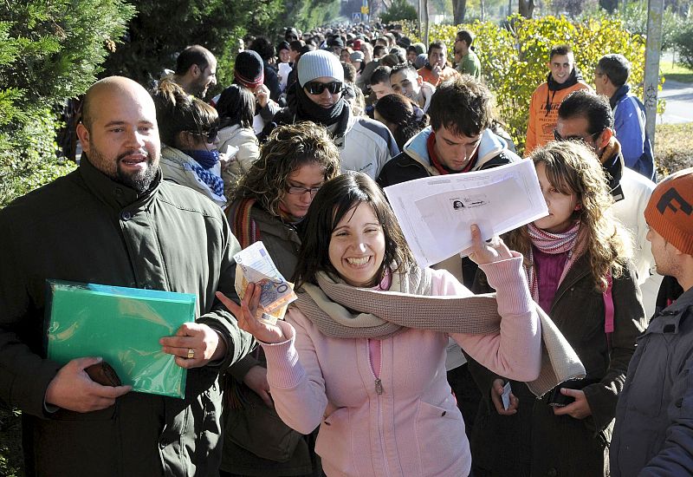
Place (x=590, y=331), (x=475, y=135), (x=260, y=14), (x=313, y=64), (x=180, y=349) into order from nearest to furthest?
(x=180, y=349) → (x=590, y=331) → (x=475, y=135) → (x=313, y=64) → (x=260, y=14)

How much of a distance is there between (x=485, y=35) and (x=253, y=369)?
43.1ft

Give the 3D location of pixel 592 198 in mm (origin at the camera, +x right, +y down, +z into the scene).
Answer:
(1042, -171, 3307)

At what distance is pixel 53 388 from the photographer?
2445 mm

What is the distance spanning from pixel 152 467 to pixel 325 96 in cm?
319

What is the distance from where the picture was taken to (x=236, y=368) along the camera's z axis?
335 cm

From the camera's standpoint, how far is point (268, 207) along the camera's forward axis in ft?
11.7

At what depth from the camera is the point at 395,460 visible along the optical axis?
8.29 ft

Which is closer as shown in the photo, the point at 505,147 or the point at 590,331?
the point at 590,331

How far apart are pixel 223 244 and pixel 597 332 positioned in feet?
5.28

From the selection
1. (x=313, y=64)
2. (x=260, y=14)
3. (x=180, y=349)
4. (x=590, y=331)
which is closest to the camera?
(x=180, y=349)

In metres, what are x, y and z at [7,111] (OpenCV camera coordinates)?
(-1.63, -0.61, 3.73)

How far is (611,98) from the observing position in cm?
670

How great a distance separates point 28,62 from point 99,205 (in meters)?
1.80

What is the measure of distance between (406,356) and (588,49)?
9.63 m

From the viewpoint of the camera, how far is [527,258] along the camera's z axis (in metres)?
3.41

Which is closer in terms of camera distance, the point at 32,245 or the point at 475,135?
the point at 32,245

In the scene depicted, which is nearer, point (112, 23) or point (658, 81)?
point (112, 23)

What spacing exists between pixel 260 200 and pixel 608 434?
6.09 ft

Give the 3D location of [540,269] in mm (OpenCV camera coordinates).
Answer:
(851, 135, 3424)

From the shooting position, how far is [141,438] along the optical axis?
8.77ft

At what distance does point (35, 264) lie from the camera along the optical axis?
2523mm

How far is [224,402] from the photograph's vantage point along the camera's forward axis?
3453 mm
